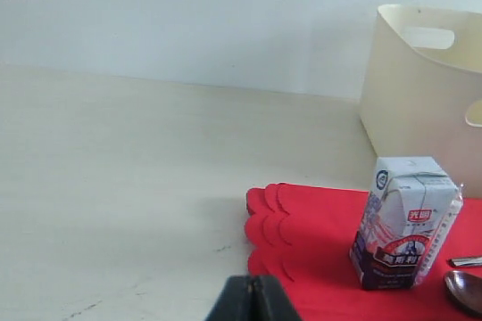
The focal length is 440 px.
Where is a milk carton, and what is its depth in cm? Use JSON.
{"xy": [412, 193], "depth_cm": 29.1}
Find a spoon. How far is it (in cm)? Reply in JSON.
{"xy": [480, 295], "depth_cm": 35.0}
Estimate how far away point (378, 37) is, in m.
0.54
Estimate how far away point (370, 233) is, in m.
0.33
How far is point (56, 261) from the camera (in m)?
0.36
